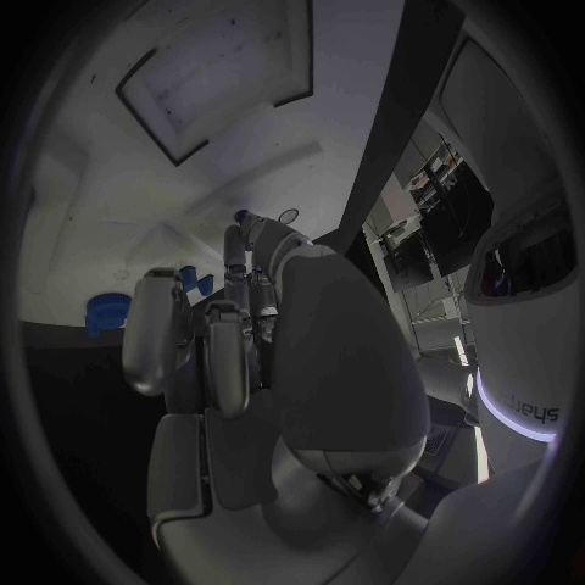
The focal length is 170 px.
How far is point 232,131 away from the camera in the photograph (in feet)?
0.23

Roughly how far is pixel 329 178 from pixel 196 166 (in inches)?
4.61

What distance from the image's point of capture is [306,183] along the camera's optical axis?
0.421ft

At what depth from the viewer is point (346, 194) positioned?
0.18 meters

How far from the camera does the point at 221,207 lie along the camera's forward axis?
11.0cm

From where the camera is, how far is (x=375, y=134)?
0.352 feet

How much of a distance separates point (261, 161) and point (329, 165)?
2.52 inches

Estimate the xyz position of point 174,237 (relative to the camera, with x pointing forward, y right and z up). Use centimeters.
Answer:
(11.2, -9.3, 3.6)

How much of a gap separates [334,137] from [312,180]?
0.120 feet

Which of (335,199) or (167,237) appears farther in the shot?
(335,199)

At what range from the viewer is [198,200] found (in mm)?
98

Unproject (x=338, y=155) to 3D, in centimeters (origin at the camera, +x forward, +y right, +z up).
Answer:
(11.7, 4.2, 9.3)

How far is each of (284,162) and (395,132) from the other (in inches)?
4.60

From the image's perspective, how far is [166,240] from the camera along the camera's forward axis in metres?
0.11

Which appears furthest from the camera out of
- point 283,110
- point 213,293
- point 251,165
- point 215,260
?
point 213,293

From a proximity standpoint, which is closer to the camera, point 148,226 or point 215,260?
point 148,226

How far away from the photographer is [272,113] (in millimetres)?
70

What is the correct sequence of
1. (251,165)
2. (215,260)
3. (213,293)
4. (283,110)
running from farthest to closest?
(213,293) > (215,260) > (251,165) > (283,110)

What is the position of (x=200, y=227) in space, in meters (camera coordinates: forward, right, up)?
(0.118, -0.072, 0.042)

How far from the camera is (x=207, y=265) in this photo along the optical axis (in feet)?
0.56

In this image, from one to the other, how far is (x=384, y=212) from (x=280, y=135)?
1537mm

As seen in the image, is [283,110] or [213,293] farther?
[213,293]

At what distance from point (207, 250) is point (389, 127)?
0.20 m
